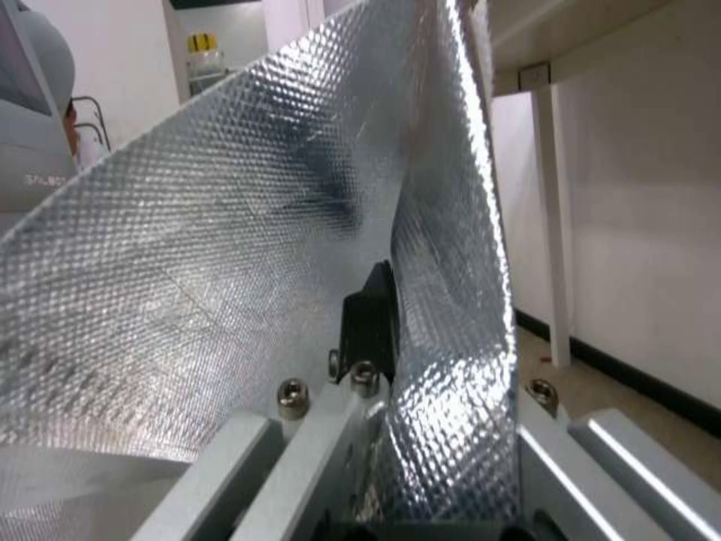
At what distance from the camera does the surface at (611, 398) appear?
Answer: 98.8 cm
Which is farther away in this picture, the surface at (656, 348) or the surface at (520, 102)?
Answer: The surface at (520, 102)
What distance is the surface at (525, 285) from the camera at?
Answer: 141.1 cm
How far do you reckon the surface at (525, 285) is from the surface at (517, 161)?
Answer: 35.4 cm
Is the surface at (616, 69) nearer the camera than the surface at (517, 161), or is it the reverse?
Answer: The surface at (616, 69)
What's the range from the camera to the surface at (628, 180)?
Answer: 93.3 cm
So how far is the surface at (611, 398) from the surface at (656, 348)?
Answer: 14.6 cm
